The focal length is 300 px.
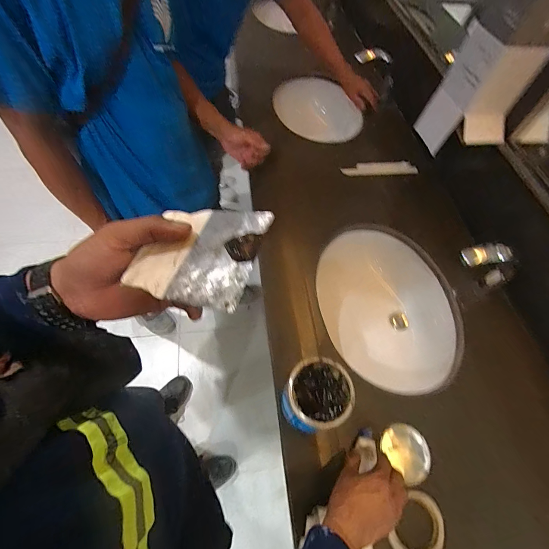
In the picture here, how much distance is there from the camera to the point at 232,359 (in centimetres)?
143.9

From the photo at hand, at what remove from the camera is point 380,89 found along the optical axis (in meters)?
1.110

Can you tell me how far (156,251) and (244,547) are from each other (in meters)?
1.329

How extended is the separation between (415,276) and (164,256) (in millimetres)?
799

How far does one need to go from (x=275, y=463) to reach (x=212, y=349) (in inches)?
21.88

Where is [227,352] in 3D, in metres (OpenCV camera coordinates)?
(-0.224, 0.375, 1.456)

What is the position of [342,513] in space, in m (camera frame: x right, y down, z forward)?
(0.091, 0.320, 0.407)

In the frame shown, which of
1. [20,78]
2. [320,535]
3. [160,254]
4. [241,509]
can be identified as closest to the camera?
[160,254]

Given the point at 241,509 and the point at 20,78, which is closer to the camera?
the point at 20,78

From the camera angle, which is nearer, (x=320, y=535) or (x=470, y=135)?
(x=320, y=535)

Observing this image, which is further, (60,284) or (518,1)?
(518,1)

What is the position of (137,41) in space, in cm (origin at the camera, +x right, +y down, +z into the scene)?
(-23.7, -40.4, 52.6)

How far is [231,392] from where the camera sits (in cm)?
136.4

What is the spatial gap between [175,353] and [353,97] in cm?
132.2

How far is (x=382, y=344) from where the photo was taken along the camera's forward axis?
89.5 cm

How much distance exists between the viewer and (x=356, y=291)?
0.925 meters

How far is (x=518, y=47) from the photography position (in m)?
0.598

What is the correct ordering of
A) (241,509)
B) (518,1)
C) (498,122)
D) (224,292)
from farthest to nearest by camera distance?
1. (241,509)
2. (498,122)
3. (518,1)
4. (224,292)

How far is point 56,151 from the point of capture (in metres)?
0.683

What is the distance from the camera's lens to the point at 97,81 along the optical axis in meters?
0.636

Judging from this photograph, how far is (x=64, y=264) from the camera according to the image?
9.84 inches

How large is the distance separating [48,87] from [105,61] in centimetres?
17.0

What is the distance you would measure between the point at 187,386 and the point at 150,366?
0.647ft
